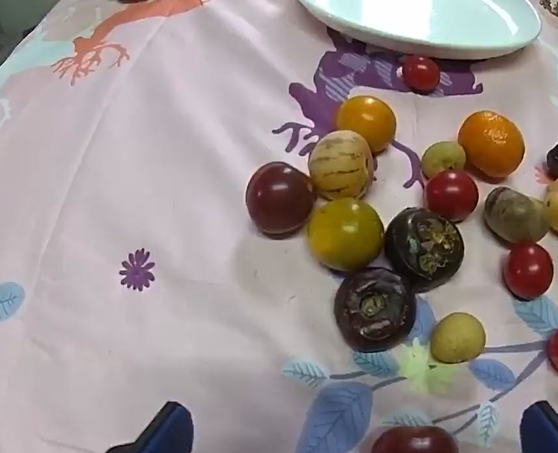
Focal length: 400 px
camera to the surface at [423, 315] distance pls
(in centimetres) 20.3 centimetres
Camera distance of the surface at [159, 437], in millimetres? 91 millimetres
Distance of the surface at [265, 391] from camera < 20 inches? yes
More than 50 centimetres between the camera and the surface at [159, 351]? no
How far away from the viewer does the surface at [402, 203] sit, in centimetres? 24.3 centimetres
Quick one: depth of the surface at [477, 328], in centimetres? 17.6 centimetres
